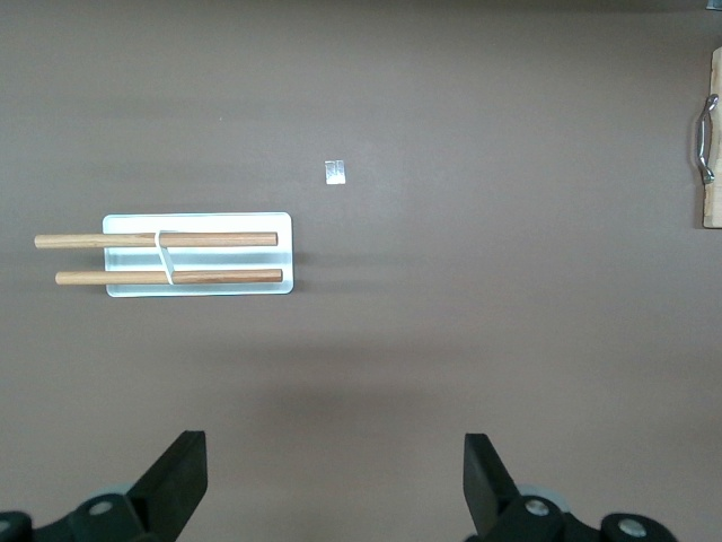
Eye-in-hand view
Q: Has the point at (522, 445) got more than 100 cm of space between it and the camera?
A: no
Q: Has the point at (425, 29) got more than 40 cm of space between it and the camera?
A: yes
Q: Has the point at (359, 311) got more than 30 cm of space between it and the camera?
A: yes
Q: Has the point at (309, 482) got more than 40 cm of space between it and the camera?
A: yes
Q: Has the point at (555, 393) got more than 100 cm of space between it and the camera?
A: no
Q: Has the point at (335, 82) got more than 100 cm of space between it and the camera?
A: no
